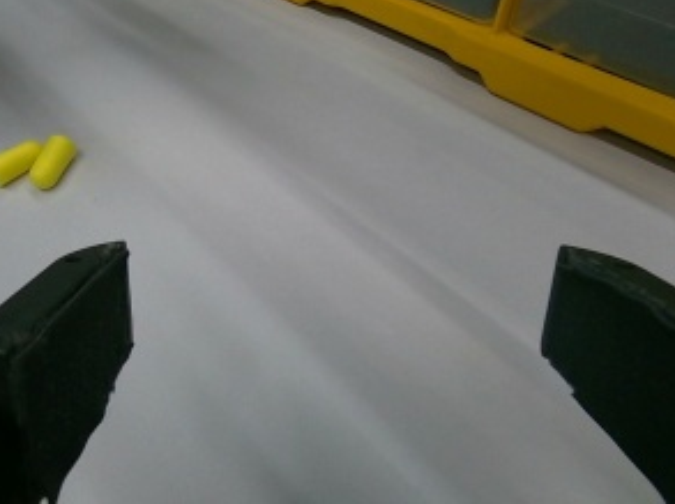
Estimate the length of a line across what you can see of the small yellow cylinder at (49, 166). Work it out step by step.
Actual span ≈ 2.5 cm
Edges: (37, 187), (67, 138)
Apparent span = √((67 - 37)² + (187 - 138)²) = 57 px
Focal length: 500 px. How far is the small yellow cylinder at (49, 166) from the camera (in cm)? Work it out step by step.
Depth = focal length × actual span / apparent span = 500 × 2.5 / 57 = 21.9 cm
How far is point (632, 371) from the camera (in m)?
0.076
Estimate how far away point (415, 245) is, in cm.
18.9
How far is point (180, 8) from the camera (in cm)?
33.0
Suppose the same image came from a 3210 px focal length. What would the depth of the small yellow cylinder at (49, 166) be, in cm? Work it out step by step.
Depth = focal length × actual span / apparent span = 3210 × 2.5 / 57 = 140.8 cm
